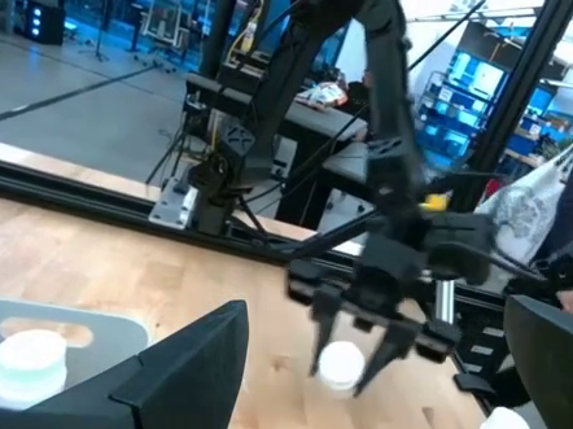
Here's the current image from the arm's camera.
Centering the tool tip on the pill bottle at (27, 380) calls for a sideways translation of 196 millimeters left.
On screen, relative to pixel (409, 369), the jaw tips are higher.
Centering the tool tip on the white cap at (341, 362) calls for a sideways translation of 5 millimeters left.
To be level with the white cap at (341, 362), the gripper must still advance 218 millimeters.
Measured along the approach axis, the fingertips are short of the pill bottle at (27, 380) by 109 millimeters.
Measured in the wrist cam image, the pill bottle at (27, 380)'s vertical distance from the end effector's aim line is 111 millimeters down.
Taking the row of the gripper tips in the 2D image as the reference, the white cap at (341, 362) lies below it.
